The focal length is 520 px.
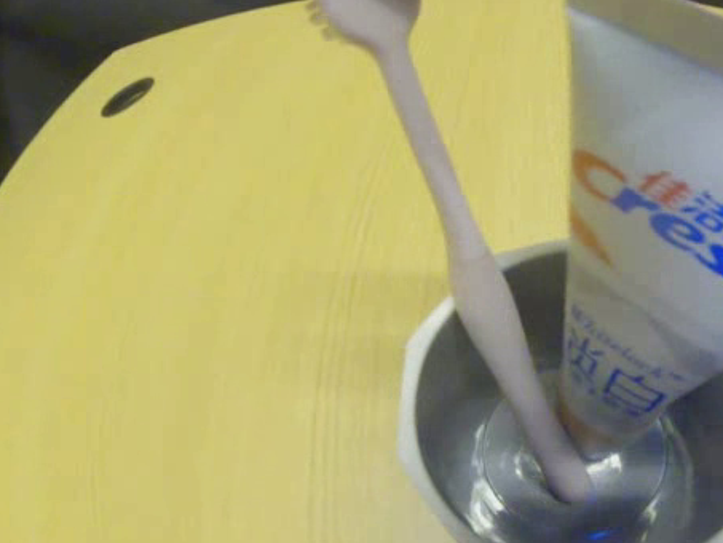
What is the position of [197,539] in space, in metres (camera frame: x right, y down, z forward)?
(-0.090, 0.124, 0.198)

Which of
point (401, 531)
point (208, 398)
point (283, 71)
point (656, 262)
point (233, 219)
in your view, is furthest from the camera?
point (283, 71)

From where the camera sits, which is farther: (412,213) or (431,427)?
(412,213)

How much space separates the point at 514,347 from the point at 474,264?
0.072 feet

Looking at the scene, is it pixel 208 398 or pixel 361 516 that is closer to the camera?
pixel 361 516

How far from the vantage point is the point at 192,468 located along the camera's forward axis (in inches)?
8.55

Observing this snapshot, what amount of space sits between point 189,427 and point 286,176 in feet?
0.53

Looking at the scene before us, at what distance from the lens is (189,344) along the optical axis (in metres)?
0.25

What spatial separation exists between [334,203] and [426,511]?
17.8cm

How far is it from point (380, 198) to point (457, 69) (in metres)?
0.14

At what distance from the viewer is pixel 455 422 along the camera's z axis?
0.12 metres

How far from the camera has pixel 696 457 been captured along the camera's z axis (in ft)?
0.34

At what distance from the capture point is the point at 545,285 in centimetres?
11.2

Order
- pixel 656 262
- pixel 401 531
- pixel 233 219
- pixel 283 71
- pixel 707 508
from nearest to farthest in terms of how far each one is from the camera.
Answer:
pixel 656 262 → pixel 707 508 → pixel 401 531 → pixel 233 219 → pixel 283 71

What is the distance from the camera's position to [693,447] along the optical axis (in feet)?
0.35

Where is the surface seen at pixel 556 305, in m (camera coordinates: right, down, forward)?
(0.047, 0.009, 0.118)

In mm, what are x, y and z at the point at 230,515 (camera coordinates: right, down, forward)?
(-69, 111, 200)

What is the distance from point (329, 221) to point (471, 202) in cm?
7.4

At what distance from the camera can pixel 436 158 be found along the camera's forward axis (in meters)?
0.10

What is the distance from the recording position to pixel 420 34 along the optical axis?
0.37 m

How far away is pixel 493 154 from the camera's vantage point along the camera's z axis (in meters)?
0.27

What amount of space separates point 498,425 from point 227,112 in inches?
12.97

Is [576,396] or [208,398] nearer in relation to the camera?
[576,396]
